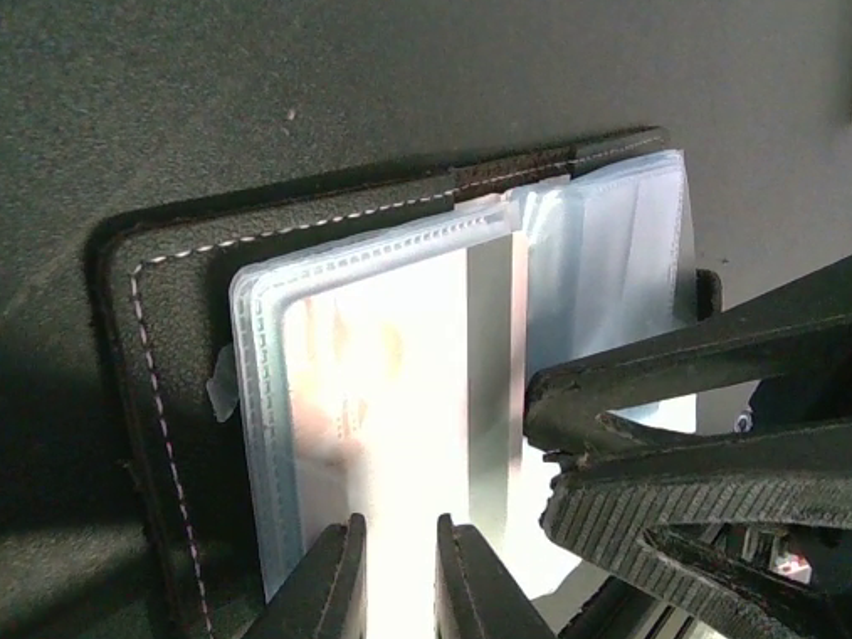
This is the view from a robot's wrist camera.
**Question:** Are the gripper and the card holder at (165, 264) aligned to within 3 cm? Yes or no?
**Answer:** no

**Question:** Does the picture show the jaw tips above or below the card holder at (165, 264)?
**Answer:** below

